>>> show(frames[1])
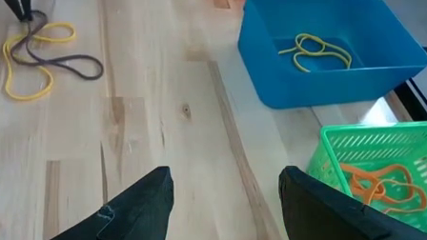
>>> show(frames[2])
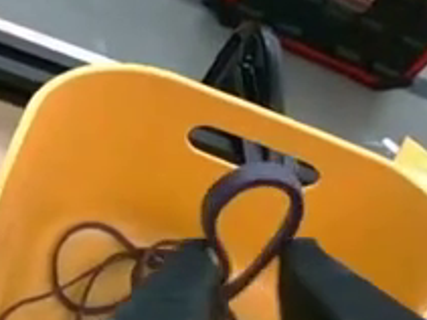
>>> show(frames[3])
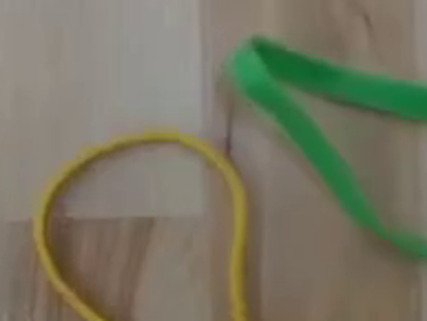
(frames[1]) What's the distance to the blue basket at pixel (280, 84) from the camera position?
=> 12.0 inches
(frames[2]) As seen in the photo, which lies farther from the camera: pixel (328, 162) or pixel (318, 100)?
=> pixel (318, 100)
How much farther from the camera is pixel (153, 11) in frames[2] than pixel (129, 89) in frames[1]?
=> 47.7 inches
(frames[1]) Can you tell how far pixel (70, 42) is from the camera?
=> 12.8 inches
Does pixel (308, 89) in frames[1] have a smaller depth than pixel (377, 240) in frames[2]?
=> nope
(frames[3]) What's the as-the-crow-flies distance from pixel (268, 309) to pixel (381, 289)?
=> 0.9 inches
